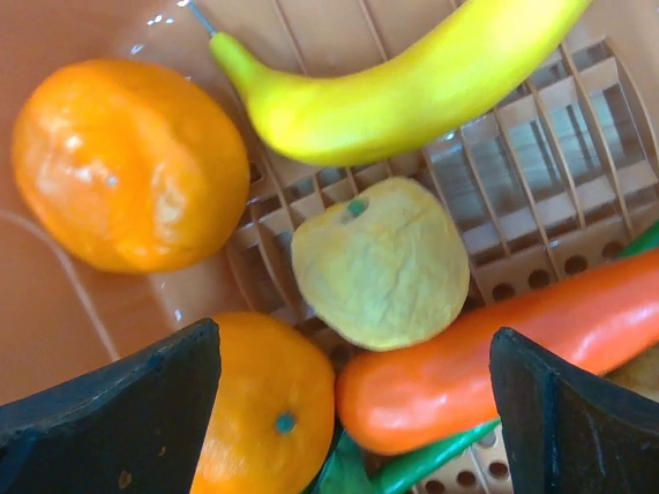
Tell me whether the banana or the pale yellow apple-like fruit is closer to the end effector's fingertips.
The pale yellow apple-like fruit is the nearer one.
The carrot: how far in front of the fingers, along the direction the hand points (inches)?
About 0.4in.
lateral delta fingertips to the carrot
(Unit: inches)
I'd say 3.0in to the right.
